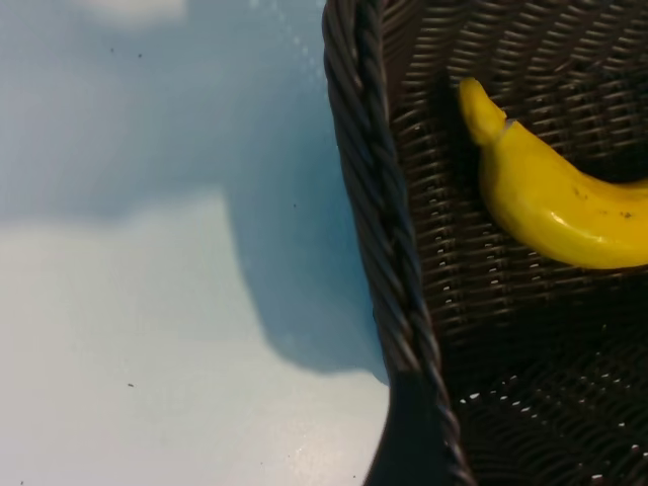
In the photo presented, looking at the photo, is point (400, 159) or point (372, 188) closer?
point (372, 188)

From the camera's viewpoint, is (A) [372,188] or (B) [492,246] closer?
(A) [372,188]

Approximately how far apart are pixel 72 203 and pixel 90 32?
0.043 meters

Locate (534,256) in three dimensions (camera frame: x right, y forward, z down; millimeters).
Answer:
(64, 166, 9)

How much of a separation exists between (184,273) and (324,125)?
0.058 m

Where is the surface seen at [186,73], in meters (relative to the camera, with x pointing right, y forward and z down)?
(-0.038, 0.140, -0.042)

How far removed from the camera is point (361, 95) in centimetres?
10.9

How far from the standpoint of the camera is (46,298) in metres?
0.134

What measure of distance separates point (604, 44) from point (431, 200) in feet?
0.226

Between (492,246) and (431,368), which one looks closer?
(431,368)

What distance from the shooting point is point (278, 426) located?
156mm

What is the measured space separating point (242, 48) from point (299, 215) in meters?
0.049

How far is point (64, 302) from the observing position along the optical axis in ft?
0.443

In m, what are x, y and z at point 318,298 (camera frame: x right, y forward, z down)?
(-0.004, 0.157, 0.021)

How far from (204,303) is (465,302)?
0.257ft

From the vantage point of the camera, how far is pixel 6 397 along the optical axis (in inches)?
5.22

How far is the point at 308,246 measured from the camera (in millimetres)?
155

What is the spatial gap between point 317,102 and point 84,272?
0.078 meters

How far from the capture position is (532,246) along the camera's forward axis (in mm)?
152

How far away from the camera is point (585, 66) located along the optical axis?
0.529ft

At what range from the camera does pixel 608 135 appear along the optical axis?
0.547 feet
